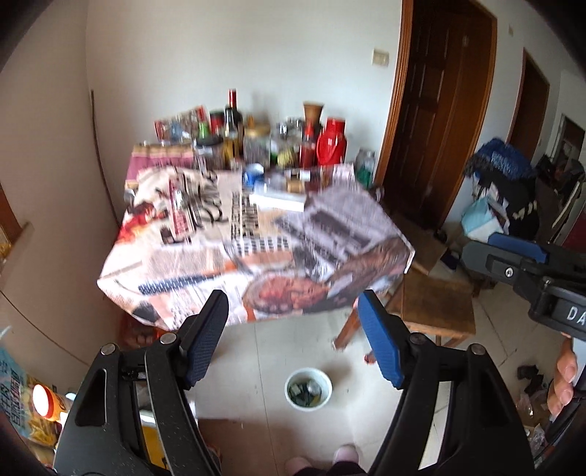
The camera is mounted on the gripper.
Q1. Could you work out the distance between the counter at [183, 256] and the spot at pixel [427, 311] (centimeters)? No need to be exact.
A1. 79 centimeters

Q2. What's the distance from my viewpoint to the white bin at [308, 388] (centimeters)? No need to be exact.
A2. 82 centimeters

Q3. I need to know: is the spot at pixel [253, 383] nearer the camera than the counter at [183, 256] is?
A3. no

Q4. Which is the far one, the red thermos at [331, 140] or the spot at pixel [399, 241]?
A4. the red thermos at [331, 140]

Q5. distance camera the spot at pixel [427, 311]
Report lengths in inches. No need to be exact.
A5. 27 inches

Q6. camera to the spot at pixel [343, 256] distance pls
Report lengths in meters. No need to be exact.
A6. 0.48 meters

